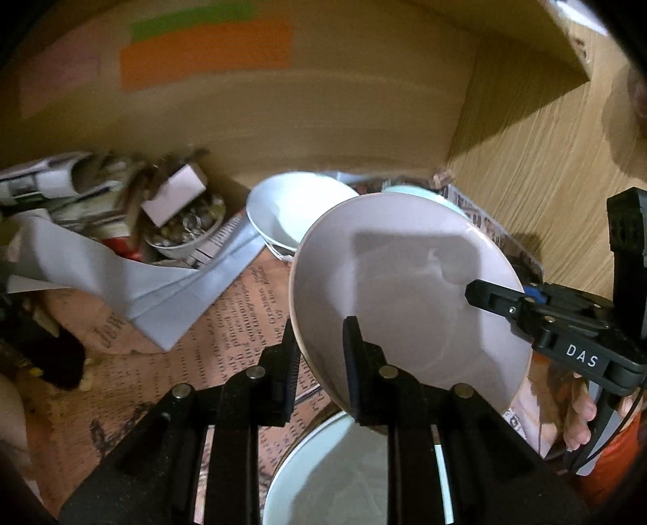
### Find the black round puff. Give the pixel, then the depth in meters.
Not in view

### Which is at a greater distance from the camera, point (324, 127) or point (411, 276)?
point (324, 127)

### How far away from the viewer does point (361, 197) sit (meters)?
0.156

